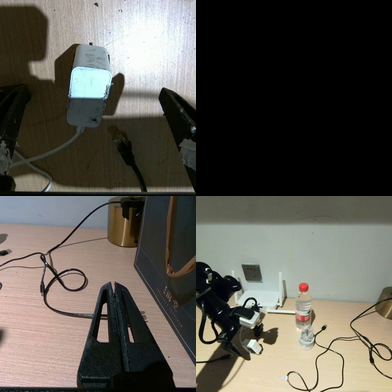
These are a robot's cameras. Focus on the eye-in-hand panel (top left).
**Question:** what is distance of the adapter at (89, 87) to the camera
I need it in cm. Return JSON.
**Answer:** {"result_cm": 13}

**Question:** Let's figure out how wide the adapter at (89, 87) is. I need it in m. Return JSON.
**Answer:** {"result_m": 0.03}

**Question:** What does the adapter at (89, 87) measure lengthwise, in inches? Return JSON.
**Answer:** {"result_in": 3}

